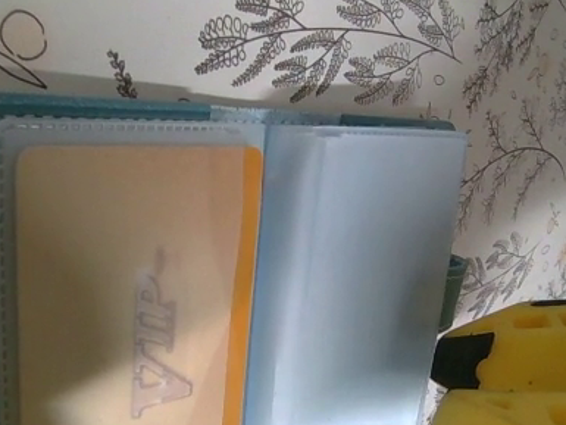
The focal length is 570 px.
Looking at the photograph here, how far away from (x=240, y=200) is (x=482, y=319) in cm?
10.1

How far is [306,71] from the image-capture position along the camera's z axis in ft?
0.453

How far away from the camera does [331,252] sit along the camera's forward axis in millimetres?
131

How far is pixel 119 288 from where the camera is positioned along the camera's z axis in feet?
0.314

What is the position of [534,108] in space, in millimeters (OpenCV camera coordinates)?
(103, -43, 252)

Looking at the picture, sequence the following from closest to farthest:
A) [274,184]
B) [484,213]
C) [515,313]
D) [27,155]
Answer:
[27,155]
[274,184]
[515,313]
[484,213]

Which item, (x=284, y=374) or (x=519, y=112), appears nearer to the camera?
(x=284, y=374)

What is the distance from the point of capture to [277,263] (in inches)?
4.96

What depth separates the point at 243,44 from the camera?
0.121m

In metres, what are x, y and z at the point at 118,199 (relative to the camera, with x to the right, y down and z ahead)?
(-0.027, -0.002, 0.092)

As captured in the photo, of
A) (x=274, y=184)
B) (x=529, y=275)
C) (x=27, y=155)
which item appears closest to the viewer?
(x=27, y=155)

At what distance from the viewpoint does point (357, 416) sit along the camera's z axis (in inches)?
6.00

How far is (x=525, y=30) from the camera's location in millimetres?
229

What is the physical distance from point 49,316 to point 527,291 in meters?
0.264

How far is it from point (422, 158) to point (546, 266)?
7.81 inches

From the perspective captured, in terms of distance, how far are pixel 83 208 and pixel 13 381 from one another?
2.9 cm

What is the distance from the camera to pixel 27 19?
0.283ft

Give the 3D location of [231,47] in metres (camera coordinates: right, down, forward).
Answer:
(-0.011, -0.033, 0.119)

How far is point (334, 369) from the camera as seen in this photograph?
5.57 inches

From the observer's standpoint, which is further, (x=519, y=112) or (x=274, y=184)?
(x=519, y=112)

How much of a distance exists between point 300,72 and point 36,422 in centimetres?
9.3

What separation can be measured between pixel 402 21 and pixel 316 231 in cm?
7.2

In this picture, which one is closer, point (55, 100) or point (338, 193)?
point (55, 100)
